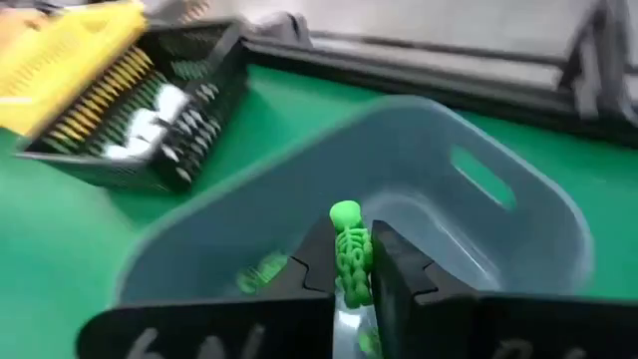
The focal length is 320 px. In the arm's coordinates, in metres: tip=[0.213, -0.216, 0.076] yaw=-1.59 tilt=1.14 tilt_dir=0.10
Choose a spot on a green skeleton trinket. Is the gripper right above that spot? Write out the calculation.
Green skeleton trinket: at (349, 250)
Going straight down, the gripper lands at: (352, 234)
Gap right in the picture ≈ 0.000 m
Gap up in the picture ≈ -0.014 m
Picture right, in the arm's axes = (cos(yaw), sin(yaw)) = (cos(-1.59), sin(-1.59)) = (-0.019, -1.000)
Picture up, in the arm's axes = (-sin(yaw), cos(yaw)) = (1.000, -0.019)
Move = gap right × picture right + gap up × picture up = 0.000 × (-0.019, -1.000) + (-0.014) × (1.000, -0.019) = (-0.014, 0.000) m
New position = tip + move = (0.213, -0.216) + (-0.014, 0.000) = (0.199, -0.216) m
Length of the move = √((-0.014)² + 0.000²) = 0.014 m
Lined up (within 0.02 m)? 0.014 < 0.02, so yes
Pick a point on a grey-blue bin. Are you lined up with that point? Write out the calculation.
Grey-blue bin: at (518, 213)
Going straight down, the gripper lands at: (352, 234)
Gap right in the picture ≈ 0.060 m
Gap up in the picture ≈ 0.010 m
Picture right, in the arm's axes = (cos(yaw), sin(yaw)) = (cos(-1.59), sin(-1.59)) = (-0.019, -1.000)
Picture up, in the arm's axes = (-sin(yaw), cos(yaw)) = (1.000, -0.019)
Move = gap right × picture right + gap up × picture up = 0.060 × (-0.019, -1.000) + 0.010 × (1.000, -0.019) = (0.009, -0.060) m
New position = tip + move = (0.213, -0.216) + (0.009, -0.060) = (0.222, -0.276) m
Length of the move = √(0.009² + (-0.060)²) = 0.061 m
Lined up (within 0.02 m)? 0.061 ≥ 0.02, so no
